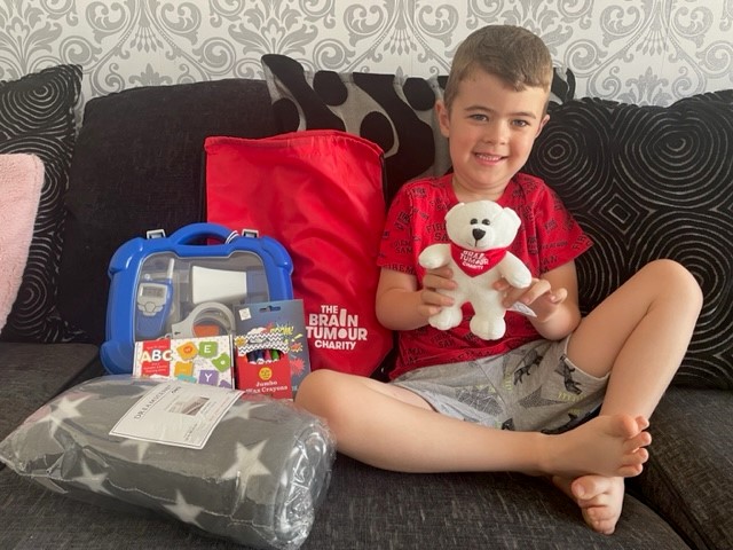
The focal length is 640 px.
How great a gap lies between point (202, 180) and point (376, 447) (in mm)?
606

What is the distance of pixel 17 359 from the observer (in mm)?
1152

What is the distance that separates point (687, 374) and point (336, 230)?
0.62m

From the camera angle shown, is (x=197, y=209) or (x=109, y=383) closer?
(x=109, y=383)

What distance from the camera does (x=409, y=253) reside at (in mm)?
1094

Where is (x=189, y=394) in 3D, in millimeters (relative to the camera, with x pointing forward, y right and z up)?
(844, -232, -157)

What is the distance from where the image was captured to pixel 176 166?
3.92 feet

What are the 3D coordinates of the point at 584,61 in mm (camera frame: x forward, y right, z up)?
(1387, 469, 460)

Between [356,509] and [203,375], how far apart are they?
1.16 feet

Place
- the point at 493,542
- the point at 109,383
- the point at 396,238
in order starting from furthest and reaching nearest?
1. the point at 396,238
2. the point at 109,383
3. the point at 493,542

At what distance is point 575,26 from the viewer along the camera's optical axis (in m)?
1.37

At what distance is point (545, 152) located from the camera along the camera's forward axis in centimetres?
113

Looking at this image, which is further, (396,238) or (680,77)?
(680,77)

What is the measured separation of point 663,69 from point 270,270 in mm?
954

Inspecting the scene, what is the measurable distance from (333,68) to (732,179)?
2.69ft

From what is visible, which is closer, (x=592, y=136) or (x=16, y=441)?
(x=16, y=441)

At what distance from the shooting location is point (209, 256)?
112 centimetres

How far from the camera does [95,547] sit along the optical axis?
74 cm

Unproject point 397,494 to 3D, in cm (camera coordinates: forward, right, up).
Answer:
(84, 4, -29)

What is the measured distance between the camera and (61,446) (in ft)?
2.62

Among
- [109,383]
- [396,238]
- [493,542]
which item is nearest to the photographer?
[493,542]

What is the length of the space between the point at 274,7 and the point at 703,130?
2.90 feet

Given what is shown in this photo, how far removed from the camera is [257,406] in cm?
83
